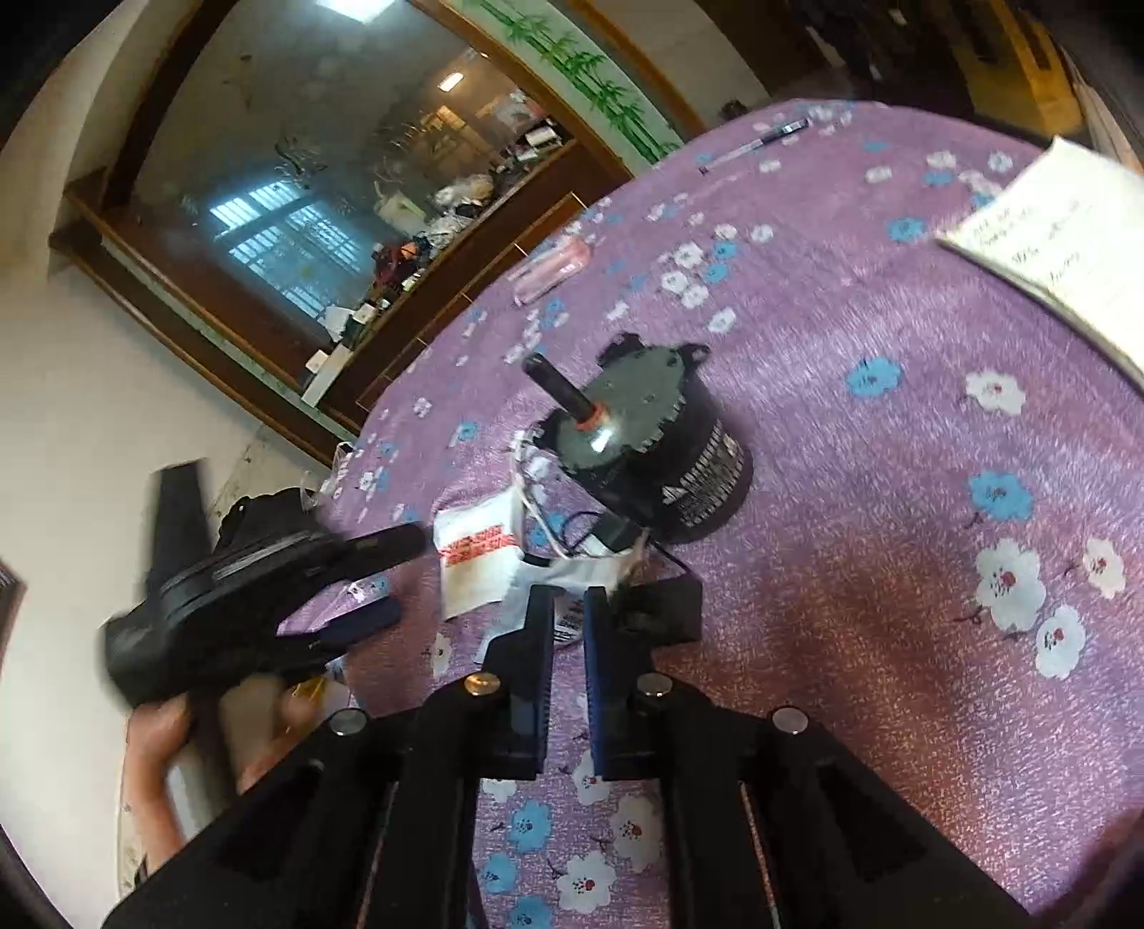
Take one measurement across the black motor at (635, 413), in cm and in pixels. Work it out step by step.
Real size ≈ 8.3 cm
Opposite edges: (619, 336), (664, 544)
Size in the image = √((664 − 619)² + (544 − 336)²) = 213 px
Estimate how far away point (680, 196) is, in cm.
37.2
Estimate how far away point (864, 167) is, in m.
0.199
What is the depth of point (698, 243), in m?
0.283
